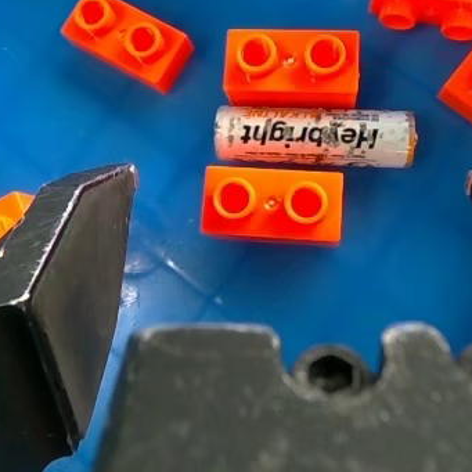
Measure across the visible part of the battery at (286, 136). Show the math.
Physical size ~ 4.8 cm
Edges: (215, 134), (415, 140)
Apparent size = sqrt((415 - 215)**2 + (140 - 134)**2) = 200 px
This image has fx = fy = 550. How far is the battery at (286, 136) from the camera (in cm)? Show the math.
Depth = focal length * physical size / apparent size = 550 * 4.8 / 200 = 13.2 cm
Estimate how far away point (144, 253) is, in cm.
14.0
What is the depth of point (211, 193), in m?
0.125
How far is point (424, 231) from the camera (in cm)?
13.4
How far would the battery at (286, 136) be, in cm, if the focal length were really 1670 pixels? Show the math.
Depth = focal length * physical size / apparent size = 1670 * 4.8 / 200 = 40.1 cm
